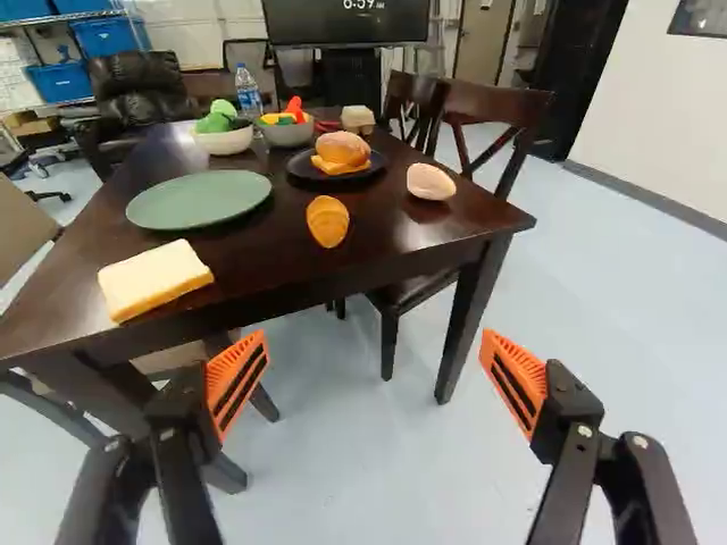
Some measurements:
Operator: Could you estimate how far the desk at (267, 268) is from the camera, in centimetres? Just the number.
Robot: 37.0
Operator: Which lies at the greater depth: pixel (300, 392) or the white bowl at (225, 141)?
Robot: pixel (300, 392)
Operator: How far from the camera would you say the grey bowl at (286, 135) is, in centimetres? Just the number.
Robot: 74.3
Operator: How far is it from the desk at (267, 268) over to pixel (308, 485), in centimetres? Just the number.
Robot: 72.0
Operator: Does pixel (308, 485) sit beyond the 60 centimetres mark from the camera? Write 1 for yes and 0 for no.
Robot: 1
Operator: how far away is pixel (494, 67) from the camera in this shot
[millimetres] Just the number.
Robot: 4386
